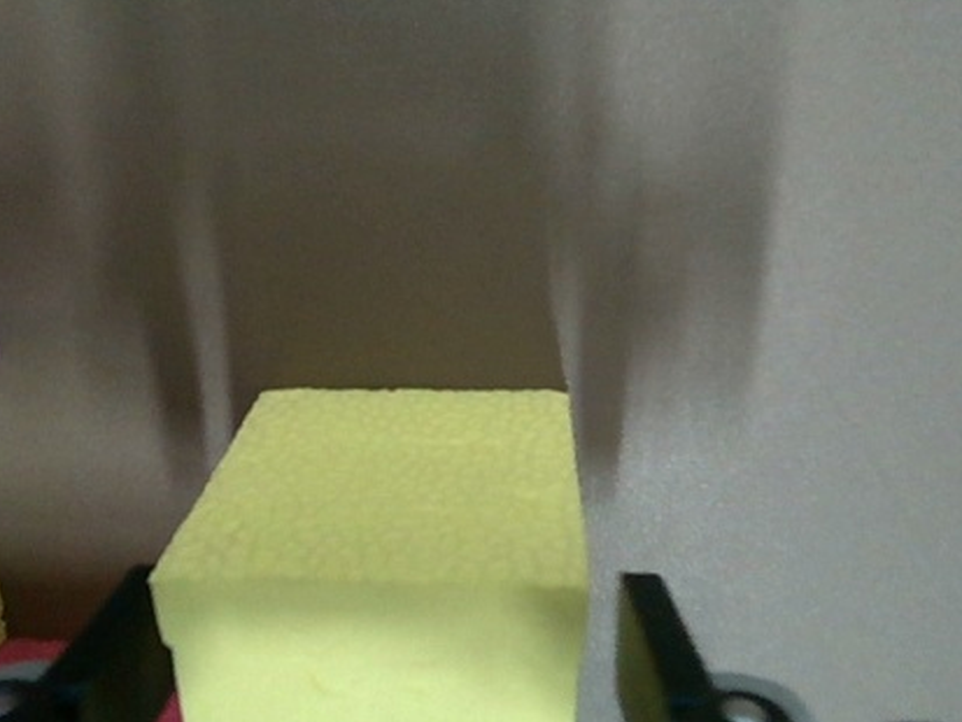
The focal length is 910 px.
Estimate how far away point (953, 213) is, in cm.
15.5
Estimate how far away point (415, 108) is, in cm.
15.5
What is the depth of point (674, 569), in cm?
18.1
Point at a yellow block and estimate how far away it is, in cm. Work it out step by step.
Pixel: (371, 578)
Edges: (159, 616), (583, 616)
Size in pixels = 583 - 159 = 424 px
Actual size ≈ 5.4 cm
Distance from the camera = focal length × actual size / size in pixels = 910 × 5.4 / 424 = 11.6 cm
